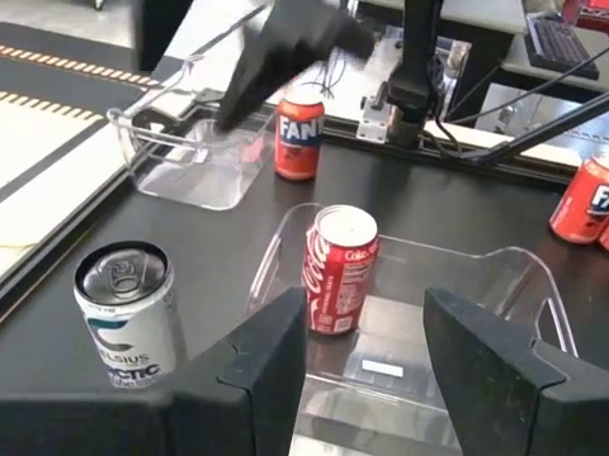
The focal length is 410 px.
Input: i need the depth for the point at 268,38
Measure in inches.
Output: 8.1 in
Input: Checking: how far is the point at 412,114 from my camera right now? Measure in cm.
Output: 66.6 cm
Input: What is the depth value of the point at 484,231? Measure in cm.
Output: 57.1 cm
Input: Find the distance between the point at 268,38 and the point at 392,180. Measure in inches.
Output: 18.6 in
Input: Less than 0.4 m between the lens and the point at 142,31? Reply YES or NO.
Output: YES
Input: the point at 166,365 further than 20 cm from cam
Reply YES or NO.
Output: YES
